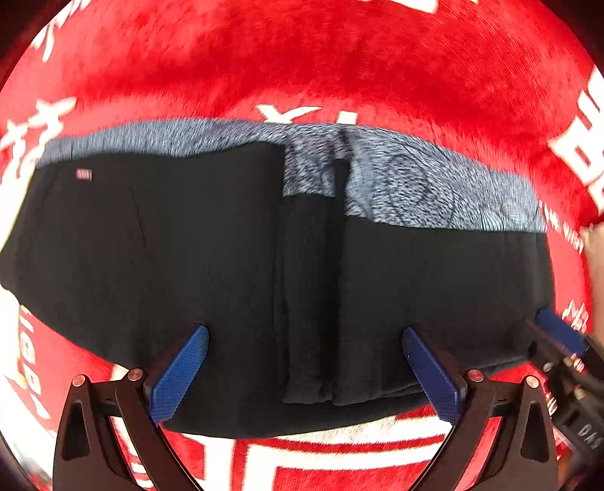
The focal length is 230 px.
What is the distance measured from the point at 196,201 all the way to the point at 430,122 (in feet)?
0.771

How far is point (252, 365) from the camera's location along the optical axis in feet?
0.375

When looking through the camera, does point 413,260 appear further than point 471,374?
Yes

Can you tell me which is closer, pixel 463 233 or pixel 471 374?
pixel 471 374

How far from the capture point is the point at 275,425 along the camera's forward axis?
0.107m

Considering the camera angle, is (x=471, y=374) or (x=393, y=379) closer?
(x=471, y=374)

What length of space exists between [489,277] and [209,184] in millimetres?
199

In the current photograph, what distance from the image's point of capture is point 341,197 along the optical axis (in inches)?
4.87

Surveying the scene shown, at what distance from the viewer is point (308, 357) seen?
4.34 inches

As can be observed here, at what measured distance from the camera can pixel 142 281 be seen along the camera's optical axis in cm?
12.6

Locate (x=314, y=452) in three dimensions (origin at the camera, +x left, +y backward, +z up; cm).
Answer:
(-0.7, -11.5, -13.0)

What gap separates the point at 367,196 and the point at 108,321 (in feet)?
0.629

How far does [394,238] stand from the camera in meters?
0.125

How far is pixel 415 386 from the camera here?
0.348 feet

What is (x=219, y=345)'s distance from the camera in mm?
117

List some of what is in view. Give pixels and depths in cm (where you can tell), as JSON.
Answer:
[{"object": "grey patterned band", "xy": [415, 181]}, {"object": "pants", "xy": [211, 264], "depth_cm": 12.7}, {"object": "red blanket", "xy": [340, 68], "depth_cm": 16.0}]

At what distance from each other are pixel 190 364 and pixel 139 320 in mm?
61

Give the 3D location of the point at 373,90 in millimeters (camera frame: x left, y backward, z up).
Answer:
(-68, -178, 161)
